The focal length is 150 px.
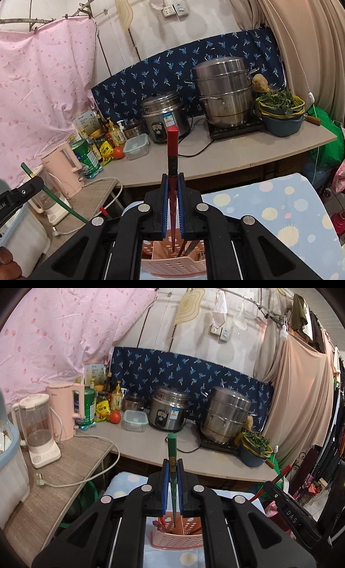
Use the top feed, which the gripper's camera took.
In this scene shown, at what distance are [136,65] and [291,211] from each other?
1.140m

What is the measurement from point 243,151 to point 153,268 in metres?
0.527

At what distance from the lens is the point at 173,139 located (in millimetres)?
94

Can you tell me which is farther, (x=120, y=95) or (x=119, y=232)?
(x=120, y=95)

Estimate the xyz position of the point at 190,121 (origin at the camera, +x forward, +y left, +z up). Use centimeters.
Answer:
(105.7, -12.4, 13.0)

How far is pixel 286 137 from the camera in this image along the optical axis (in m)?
0.534

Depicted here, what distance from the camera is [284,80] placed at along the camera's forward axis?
2.328 feet

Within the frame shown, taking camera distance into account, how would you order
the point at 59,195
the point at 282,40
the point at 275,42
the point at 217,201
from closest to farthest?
1. the point at 217,201
2. the point at 59,195
3. the point at 282,40
4. the point at 275,42

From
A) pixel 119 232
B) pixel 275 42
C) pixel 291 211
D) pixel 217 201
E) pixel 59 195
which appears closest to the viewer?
pixel 119 232

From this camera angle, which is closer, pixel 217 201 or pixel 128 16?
pixel 217 201

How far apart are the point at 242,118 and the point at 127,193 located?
2.396 ft

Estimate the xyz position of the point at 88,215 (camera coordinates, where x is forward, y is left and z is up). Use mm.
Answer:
(443, 315, -281)

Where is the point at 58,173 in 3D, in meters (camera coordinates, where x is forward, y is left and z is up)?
(0.539, 0.537, -0.154)

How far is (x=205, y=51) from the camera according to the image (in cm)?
84.0

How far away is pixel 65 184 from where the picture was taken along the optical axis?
1.845 ft

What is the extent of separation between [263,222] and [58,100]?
48.10 inches

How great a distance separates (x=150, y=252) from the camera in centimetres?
26.5

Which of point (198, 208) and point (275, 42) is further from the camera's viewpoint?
point (275, 42)

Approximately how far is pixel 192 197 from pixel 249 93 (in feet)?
2.249

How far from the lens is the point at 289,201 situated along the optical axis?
0.307 meters

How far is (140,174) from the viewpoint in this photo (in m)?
0.663

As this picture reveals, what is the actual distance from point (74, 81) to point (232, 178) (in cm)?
117.3

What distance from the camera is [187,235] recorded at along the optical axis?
61 mm
